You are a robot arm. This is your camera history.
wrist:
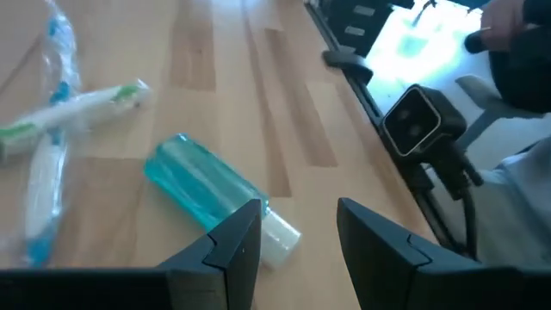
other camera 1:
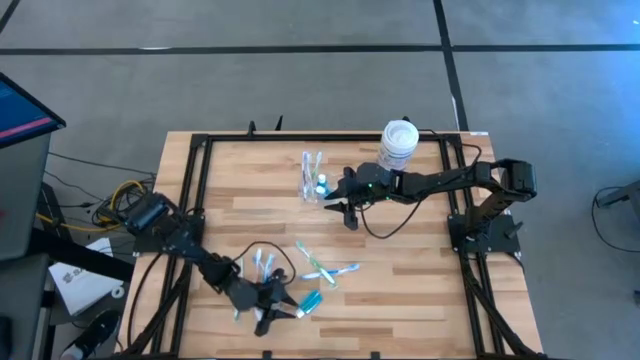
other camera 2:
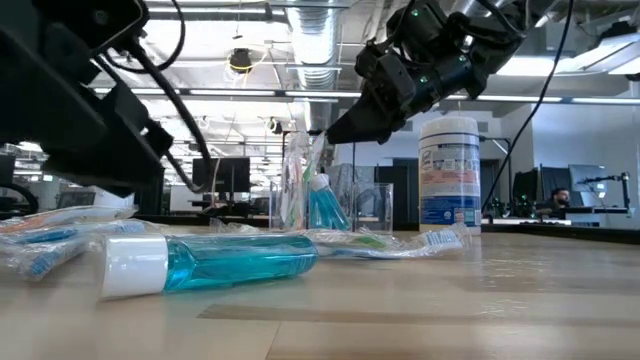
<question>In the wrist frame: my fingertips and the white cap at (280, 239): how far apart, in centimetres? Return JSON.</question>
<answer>{"answer_cm": 3.3}</answer>
